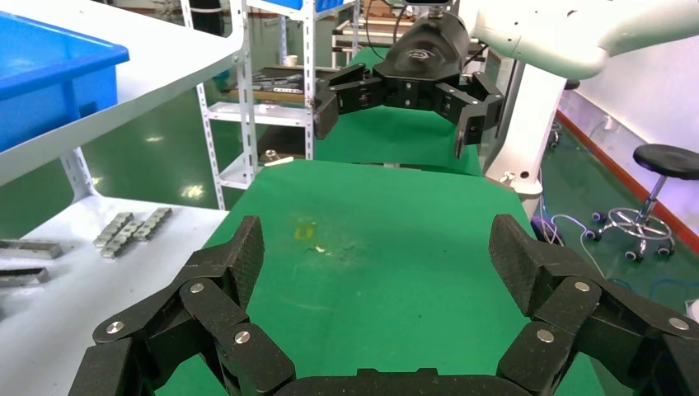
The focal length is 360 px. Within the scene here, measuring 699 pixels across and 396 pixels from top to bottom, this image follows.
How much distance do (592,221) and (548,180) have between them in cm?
49.2

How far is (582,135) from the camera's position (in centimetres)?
320.1

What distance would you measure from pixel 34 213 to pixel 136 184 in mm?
521

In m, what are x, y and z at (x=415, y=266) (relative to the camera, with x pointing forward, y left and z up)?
(0.584, -0.105, -0.104)

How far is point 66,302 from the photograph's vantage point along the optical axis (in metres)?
0.609

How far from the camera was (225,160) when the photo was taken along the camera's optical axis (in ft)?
8.220

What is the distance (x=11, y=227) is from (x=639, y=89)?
4133 millimetres

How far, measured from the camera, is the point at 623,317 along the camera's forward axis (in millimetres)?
99

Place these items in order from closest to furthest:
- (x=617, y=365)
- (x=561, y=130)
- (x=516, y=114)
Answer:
(x=617, y=365)
(x=516, y=114)
(x=561, y=130)

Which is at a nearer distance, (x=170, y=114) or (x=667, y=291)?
(x=667, y=291)

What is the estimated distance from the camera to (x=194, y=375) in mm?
413

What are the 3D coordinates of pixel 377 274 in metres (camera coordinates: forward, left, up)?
(0.564, -0.042, -0.113)

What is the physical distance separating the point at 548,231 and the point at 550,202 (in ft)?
1.219

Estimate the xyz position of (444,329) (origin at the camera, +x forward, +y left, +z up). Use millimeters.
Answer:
(486, -128, -173)

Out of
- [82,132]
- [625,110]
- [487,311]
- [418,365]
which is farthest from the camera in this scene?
[625,110]

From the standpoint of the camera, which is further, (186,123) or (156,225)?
(186,123)

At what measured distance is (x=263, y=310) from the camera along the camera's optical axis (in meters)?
0.495

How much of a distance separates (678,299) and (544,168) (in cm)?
126.4

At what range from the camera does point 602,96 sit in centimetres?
302.6

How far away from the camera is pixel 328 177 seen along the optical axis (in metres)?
0.798

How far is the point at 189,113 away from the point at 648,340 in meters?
3.514

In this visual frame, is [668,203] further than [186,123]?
No

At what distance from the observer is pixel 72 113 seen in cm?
33.0
